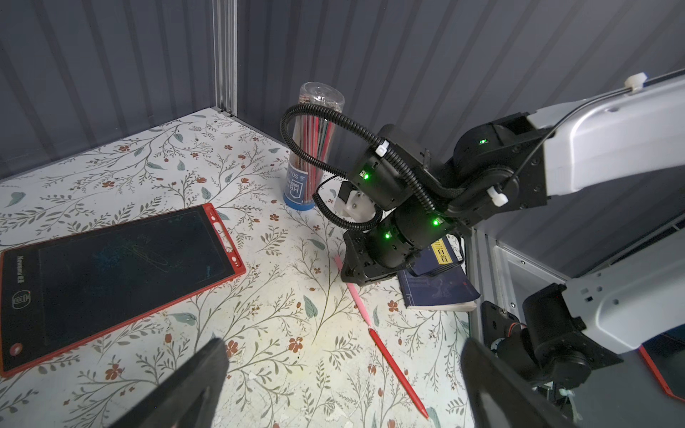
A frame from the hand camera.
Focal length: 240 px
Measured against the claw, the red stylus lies right.
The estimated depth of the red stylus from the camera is 34.4 centimeters.
